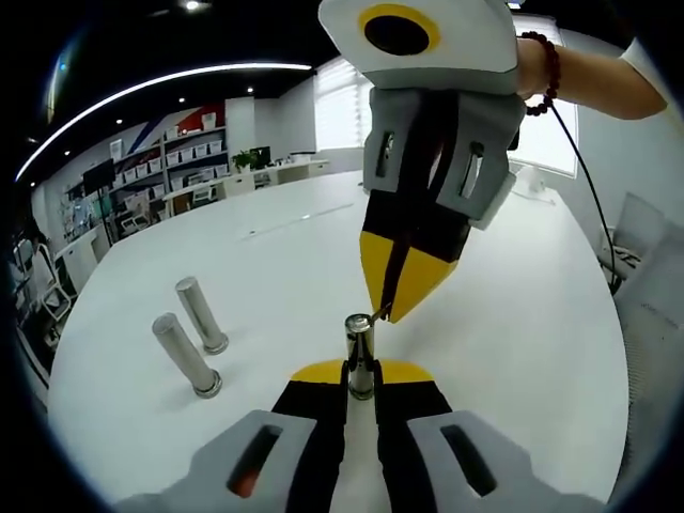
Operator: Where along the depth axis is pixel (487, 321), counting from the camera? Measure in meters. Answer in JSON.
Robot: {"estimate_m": 0.175}
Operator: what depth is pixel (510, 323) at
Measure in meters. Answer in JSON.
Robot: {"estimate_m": 0.167}
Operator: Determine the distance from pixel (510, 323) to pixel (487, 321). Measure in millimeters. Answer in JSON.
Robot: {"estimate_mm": 24}
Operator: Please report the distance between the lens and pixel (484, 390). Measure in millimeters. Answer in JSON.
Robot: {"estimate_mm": 116}
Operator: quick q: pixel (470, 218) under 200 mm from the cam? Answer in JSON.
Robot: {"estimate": true}
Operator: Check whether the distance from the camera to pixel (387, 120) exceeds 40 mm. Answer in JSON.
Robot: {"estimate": true}
